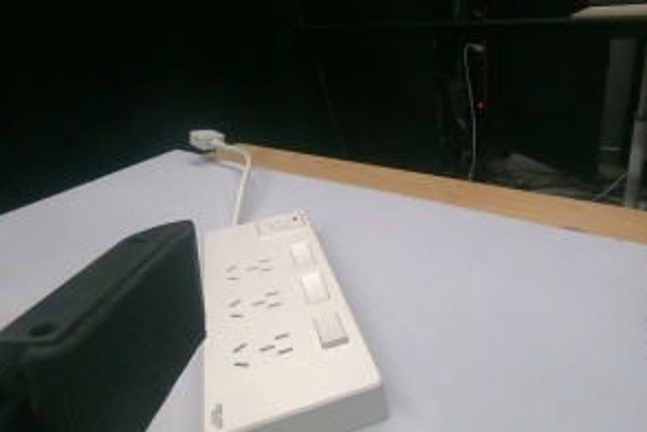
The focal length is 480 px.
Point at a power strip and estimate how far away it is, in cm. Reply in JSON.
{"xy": [291, 380], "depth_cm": 23.9}
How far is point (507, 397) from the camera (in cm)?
24.5
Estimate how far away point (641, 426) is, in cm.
22.3
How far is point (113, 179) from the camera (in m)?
0.623
